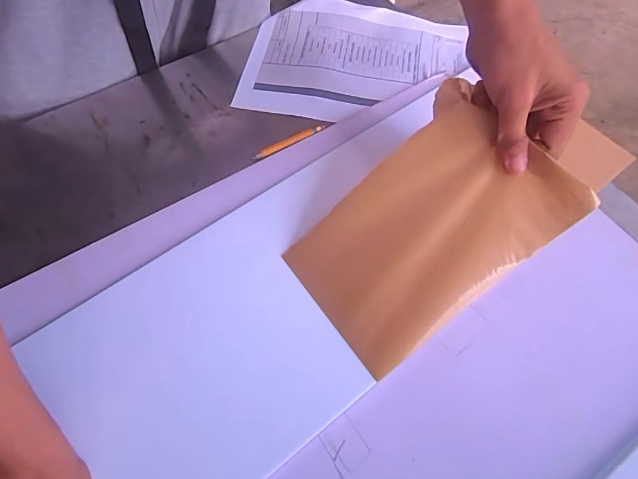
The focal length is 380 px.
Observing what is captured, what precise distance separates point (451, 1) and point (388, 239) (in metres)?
1.780

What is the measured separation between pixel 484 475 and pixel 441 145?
288 mm

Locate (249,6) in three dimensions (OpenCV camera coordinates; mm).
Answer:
(-86, -287, 467)

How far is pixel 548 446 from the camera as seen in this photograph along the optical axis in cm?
32.7

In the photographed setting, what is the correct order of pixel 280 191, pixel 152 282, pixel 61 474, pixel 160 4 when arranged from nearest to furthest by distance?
pixel 61 474 < pixel 152 282 < pixel 280 191 < pixel 160 4

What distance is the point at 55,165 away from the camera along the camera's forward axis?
394 millimetres

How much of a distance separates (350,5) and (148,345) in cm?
47.9

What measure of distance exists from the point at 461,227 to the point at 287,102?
0.252 metres

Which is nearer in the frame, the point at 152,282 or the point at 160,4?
the point at 152,282

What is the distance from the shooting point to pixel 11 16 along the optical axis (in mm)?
362

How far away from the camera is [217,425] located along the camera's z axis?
0.296 m

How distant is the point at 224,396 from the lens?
1.011 feet

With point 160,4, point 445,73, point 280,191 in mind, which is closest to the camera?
point 280,191

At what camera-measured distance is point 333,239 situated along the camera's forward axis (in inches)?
12.93

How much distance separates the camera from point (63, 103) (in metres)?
0.425

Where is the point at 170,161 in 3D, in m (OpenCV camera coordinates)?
(-0.155, -0.081, 0.394)

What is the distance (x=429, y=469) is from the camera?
1.158 ft

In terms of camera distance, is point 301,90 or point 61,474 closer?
point 61,474

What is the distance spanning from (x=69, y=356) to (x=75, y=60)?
0.305 metres

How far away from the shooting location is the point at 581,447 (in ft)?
1.010

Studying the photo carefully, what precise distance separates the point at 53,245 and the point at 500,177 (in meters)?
0.392

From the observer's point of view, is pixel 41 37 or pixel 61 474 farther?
pixel 41 37

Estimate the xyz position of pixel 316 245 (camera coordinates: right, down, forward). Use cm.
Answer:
(-0.2, 0.6, 33.2)
